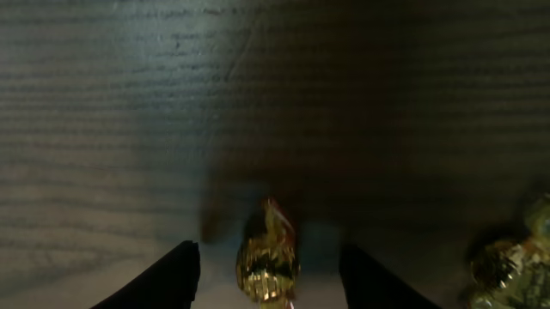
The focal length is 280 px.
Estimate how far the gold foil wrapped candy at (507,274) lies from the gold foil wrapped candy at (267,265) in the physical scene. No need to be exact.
about 3 inches
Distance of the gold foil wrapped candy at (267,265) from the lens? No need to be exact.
about 3 inches
